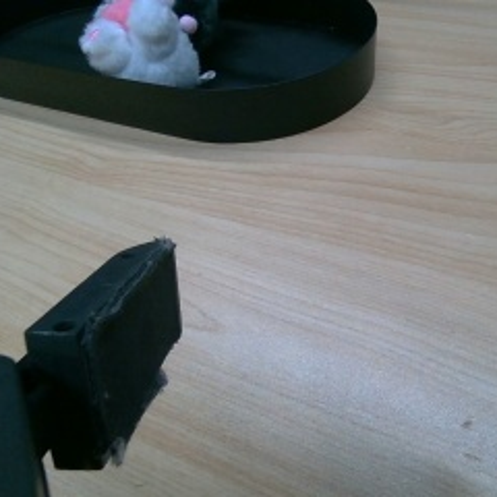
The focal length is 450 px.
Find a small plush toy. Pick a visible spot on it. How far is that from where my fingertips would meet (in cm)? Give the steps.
Where the fingertips would meet: at (351, 274), depth ≈ 11.2 cm
Small plush toy: at (135, 44), depth ≈ 22.2 cm
Forward = object depth − fingertip depth = 22.2 − 11.2 = 11.0 cm
Right of the fingertips ≈ -9.8 cm
Down from the fingertips ≈ -10.8 cm
Total distance = √(forward² + right² + down²) = √(11.0² + (-9.8)² + (-10.8)²) = 18.3 cm
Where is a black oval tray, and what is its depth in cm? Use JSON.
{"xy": [290, 54], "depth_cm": 29.6}
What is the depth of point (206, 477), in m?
0.12
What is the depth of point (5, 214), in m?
0.20
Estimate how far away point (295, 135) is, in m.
0.23
